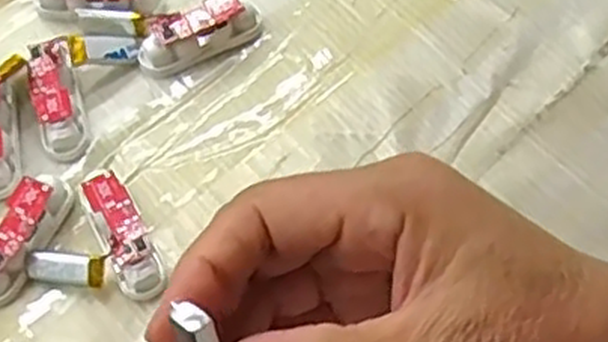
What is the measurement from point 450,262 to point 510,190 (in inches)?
6.94

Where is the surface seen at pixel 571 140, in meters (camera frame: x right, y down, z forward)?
(0.123, -0.013, 0.398)

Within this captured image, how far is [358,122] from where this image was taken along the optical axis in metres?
0.40

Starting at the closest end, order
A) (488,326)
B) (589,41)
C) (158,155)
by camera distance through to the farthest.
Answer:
(488,326) → (158,155) → (589,41)

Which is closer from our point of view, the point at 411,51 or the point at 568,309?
the point at 568,309

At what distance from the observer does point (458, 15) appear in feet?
1.42

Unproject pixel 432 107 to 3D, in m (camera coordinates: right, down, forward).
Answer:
(0.060, -0.029, 0.404)

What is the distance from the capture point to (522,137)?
39.8cm

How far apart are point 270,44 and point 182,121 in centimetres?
6.1

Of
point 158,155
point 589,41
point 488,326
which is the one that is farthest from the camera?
point 589,41

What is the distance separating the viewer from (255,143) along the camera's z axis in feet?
1.28

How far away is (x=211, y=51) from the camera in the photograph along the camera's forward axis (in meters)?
0.41

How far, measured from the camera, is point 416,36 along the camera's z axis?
0.42 metres

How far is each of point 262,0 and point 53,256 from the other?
0.17 meters

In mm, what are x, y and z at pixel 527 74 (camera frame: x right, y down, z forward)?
(107, -46, 414)

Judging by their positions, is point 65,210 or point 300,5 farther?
point 300,5

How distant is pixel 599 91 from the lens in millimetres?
412

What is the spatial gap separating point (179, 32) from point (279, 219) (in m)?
0.20

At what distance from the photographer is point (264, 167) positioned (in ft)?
1.26

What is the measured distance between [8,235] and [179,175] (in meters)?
0.08

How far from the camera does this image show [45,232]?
0.36 meters
